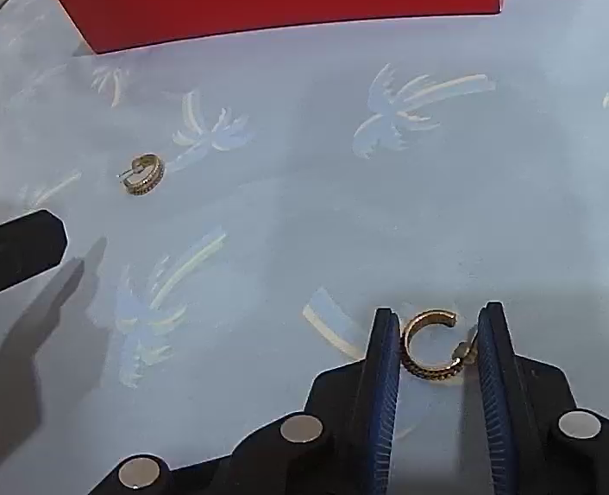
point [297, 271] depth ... 15.6cm.
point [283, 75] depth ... 21.1cm.
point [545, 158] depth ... 14.4cm.
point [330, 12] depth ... 21.8cm.
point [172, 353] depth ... 15.6cm.
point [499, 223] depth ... 13.9cm.
